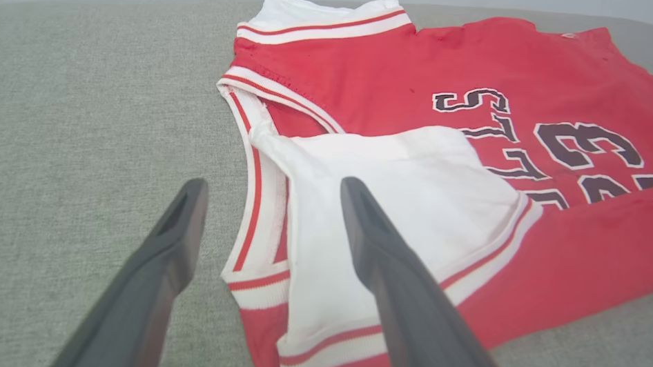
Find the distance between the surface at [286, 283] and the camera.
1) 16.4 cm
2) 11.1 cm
1)
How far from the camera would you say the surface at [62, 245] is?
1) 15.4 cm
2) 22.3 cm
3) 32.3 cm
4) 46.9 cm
1)
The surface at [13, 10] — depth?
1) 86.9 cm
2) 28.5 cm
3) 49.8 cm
2)
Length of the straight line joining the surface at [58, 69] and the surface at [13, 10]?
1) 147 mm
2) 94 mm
1)
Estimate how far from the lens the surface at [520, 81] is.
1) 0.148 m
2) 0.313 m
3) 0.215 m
2)
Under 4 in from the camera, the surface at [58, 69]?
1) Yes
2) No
2)
